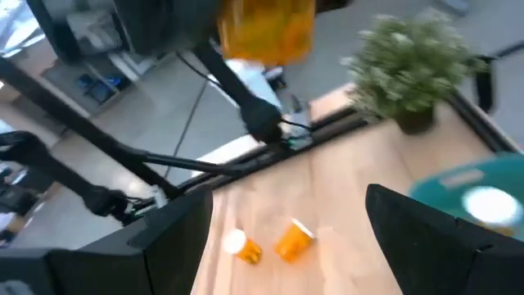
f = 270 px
**Question:** Splitting the image down the middle, would the left piece hold more or less of the teal bin near column 439, row 192 than the right piece?
**Answer:** less

**Question:** To keep the part of the teal bin near column 439, row 192 in the shot while discarding one half, right or left, which half goes?
**Answer:** left

